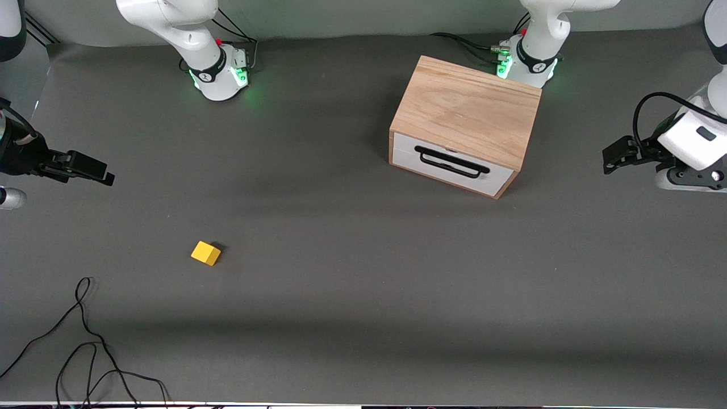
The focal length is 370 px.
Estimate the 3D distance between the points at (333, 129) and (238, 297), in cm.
59.3
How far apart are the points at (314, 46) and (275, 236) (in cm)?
70.4
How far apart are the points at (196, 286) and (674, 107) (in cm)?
156.9
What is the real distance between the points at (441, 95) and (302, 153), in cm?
46.6
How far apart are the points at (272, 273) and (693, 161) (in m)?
0.929
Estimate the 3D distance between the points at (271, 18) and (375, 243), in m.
0.863
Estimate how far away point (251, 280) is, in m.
1.048
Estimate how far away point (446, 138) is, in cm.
94.2
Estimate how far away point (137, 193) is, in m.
1.159
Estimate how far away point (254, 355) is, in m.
0.981
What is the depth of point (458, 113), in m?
0.966
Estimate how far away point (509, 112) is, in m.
0.960
